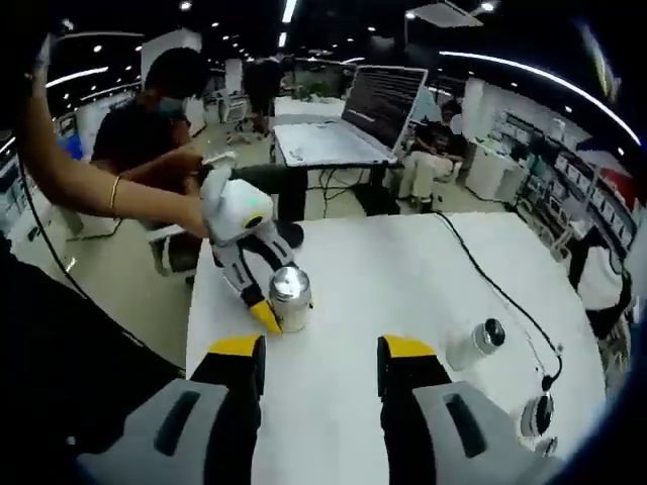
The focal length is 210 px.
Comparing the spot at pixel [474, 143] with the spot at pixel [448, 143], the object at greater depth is the spot at pixel [474, 143].
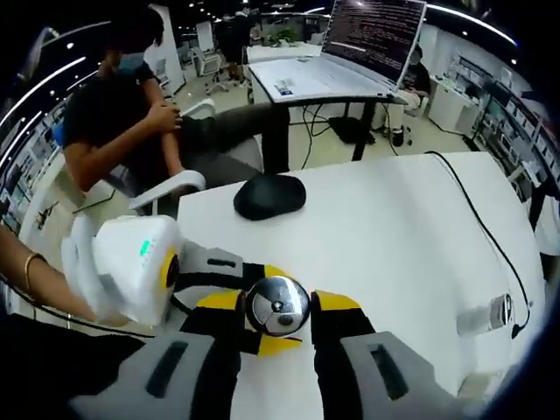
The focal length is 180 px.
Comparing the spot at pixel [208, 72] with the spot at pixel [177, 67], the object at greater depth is the spot at pixel [177, 67].
